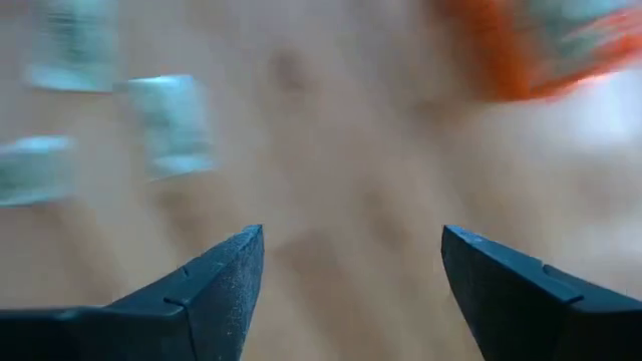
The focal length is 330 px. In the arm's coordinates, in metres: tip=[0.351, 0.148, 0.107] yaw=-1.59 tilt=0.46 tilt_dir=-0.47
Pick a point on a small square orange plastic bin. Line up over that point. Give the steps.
Small square orange plastic bin: pixel (552, 43)
Where the gripper would land: (303, 218)
Offset right in the image ≈ 0.181 m
Offset up in the image ≈ 0.128 m
Image right, in the arm's axes = (cos(yaw), sin(yaw)) = (cos(-1.59), sin(-1.59)) = (-0.019, -1.000)
Image up, in the arm's axes = (-sin(yaw), cos(yaw)) = (1.000, -0.019)
Move = offset right × image right + offset up × image up = 0.181 × (-0.019, -1.000) + 0.128 × (1.000, -0.019) = (0.125, -0.183) m
New position = tip + move = (0.351, 0.148) + (0.125, -0.183) = (0.476, -0.035) m
Length of the move = √(0.125² + (-0.183)²) = 0.222 m
Lined up already (within 0.02 m)? 0.222 ≥ 0.02, so no
